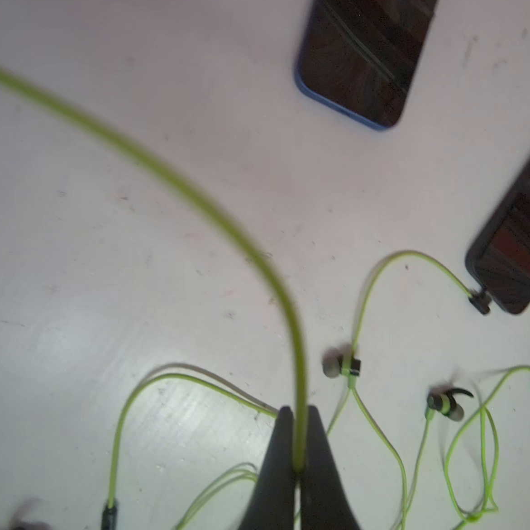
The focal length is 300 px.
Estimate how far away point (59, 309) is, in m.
0.15
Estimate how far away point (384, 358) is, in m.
0.21
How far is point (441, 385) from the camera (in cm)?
23.4
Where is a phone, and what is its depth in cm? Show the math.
Pixel: (365, 52)
Opposite edges: (305, 26), (418, 61)
Span in pixels = sqrt((418 - 305)**2 + (61 - 26)**2) = 118 px
Real span ~ 7.2 cm
Distance from the camera = focal length * real span / span in pixels = 300 * 7.2 / 118 = 18.3 cm
